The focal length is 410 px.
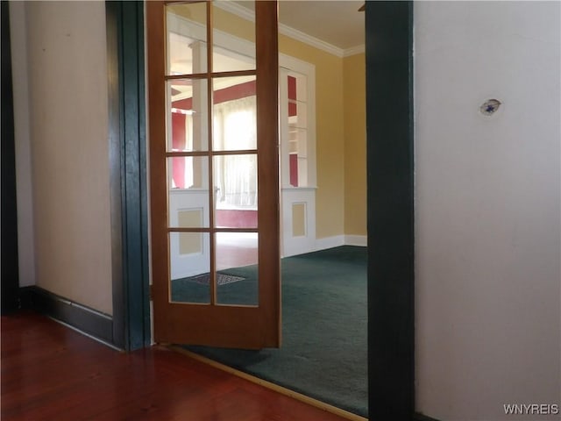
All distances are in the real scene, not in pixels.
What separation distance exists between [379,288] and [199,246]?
1097mm

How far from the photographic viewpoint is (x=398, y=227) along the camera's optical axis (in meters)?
1.12

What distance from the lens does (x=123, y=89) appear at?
6.31 ft

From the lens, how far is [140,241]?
1976mm

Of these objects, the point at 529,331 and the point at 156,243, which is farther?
the point at 156,243

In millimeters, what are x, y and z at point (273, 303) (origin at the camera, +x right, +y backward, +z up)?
(-30, -1856, -425)

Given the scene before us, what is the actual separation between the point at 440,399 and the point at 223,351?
1.11 meters

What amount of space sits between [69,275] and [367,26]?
2.14 m

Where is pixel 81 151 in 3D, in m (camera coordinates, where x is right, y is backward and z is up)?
(-1.09, -2.23, 0.32)

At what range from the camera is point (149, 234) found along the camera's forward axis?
2.02m

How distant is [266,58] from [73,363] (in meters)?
1.63

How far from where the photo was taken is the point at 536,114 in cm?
93

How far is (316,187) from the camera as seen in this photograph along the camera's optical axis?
202 inches

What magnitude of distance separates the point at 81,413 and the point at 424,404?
1.13 meters

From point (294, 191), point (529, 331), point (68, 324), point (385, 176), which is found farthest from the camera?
point (294, 191)

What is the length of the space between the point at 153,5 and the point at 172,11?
0.29 feet

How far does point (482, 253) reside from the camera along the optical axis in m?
1.01

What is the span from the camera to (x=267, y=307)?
1.86 m

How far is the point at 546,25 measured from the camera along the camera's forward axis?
91 centimetres

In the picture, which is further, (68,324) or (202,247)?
(68,324)

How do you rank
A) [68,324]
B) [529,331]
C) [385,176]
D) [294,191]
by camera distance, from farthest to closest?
[294,191]
[68,324]
[385,176]
[529,331]

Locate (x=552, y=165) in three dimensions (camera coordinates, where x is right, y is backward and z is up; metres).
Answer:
(0.61, -0.91, 0.10)

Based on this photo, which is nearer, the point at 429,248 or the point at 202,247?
the point at 429,248
